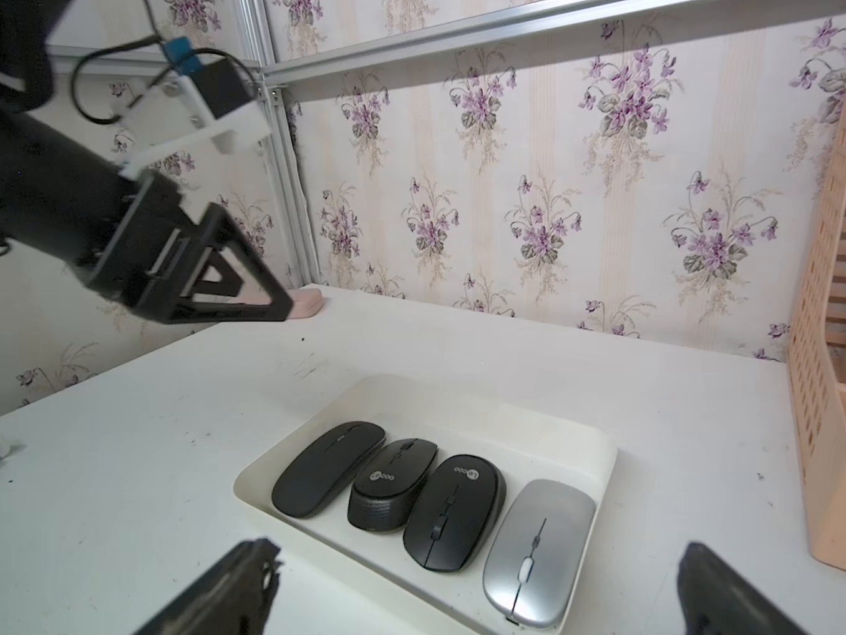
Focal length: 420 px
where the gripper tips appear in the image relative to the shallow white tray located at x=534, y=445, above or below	below
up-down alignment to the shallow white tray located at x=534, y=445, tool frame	down: 7.0 inches
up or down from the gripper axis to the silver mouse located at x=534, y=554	down
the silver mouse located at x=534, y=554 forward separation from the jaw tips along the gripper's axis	4.9 inches
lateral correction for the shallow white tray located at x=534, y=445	right
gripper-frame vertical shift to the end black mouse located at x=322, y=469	down: 7.3 inches
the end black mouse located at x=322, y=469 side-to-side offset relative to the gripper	left: 4.9 inches
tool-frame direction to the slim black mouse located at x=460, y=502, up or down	down
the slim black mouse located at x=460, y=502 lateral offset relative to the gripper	left: 0.1 inches
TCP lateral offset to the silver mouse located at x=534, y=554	right: 1.9 inches
